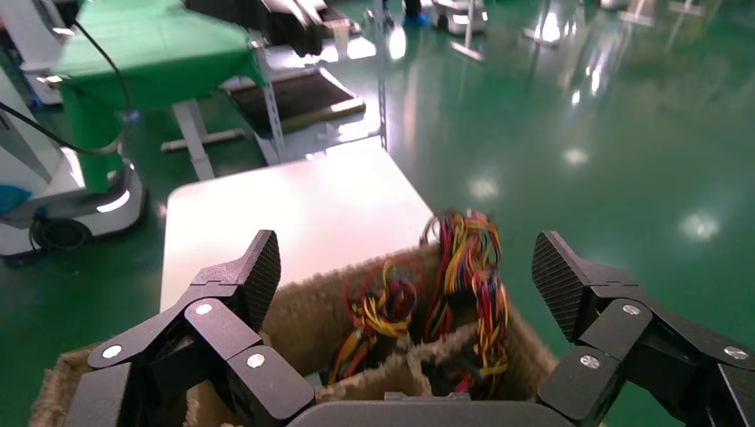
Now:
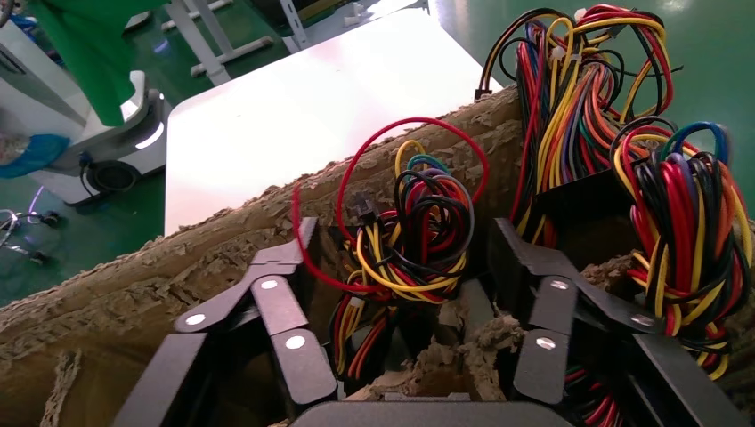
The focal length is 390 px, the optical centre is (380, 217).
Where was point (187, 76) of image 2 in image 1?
[156, 151]
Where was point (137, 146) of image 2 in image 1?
[98, 209]
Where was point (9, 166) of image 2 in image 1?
out of view
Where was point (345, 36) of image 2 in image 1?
[322, 161]
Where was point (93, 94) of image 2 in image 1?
[87, 163]
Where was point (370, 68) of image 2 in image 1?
[342, 188]
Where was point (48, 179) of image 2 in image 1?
out of view
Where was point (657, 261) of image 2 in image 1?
[483, 323]
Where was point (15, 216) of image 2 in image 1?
out of view
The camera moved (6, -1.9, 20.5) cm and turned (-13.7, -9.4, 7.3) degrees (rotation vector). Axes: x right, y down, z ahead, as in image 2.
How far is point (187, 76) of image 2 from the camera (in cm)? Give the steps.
Same point in image 1: (156, 151)
Lens distortion: small
Corrected for the turn = (156, 151) rotated by (13.7, 9.4, -7.3) degrees = (212, 84)
Parallax in x = 212 - 187 = 25 px
Pixels from centre = 212 - 380 = -168 px
Depth = (focal length · move right - pixels from centre · move ahead) / parallax = (390 · 6 - (-168) · 20.5) / 25 = (2340 - (-3444)) / 25 = 5784 / 25 = 231.4 cm
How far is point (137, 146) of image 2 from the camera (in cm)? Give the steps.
Same point in image 1: (98, 209)
Lens distortion: small
Corrected for the turn = (98, 209) rotated by (13.7, 9.4, -7.3) degrees = (176, 149)
Parallax in x = 176 - 137 = 39 px
Pixels from centre = 176 - 380 = -204 px
Depth = (focal length · move right - pixels from centre · move ahead) / parallax = (390 · 6 - (-204) · 20.5) / 39 = (2340 - (-4182)) / 39 = 6522 / 39 = 167.2 cm
